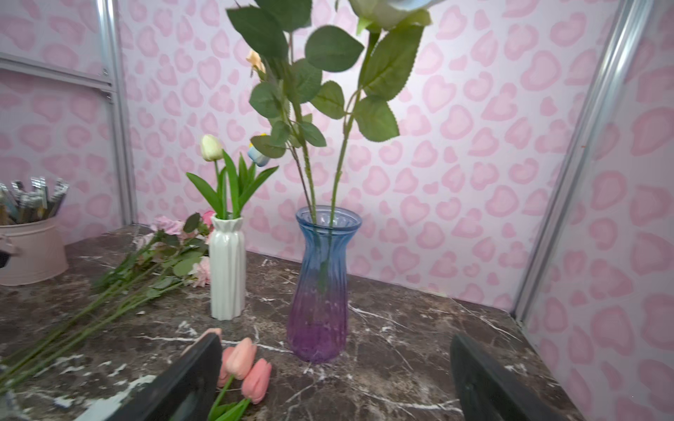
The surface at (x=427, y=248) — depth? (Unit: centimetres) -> The surface at (x=427, y=248) lies at roughly 62.9 centimetres from the camera.
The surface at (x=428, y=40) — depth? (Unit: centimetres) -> The surface at (x=428, y=40) lies at roughly 53.2 centimetres from the camera.
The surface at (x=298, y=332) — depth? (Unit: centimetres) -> The surface at (x=298, y=332) lies at roughly 37.0 centimetres from the camera.
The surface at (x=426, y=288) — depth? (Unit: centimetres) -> The surface at (x=426, y=288) lies at roughly 64.9 centimetres from the camera.
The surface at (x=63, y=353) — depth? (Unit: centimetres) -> The surface at (x=63, y=353) lies at roughly 34.0 centimetres from the camera.
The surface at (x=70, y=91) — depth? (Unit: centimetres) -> The surface at (x=70, y=91) lies at roughly 61.4 centimetres from the camera.
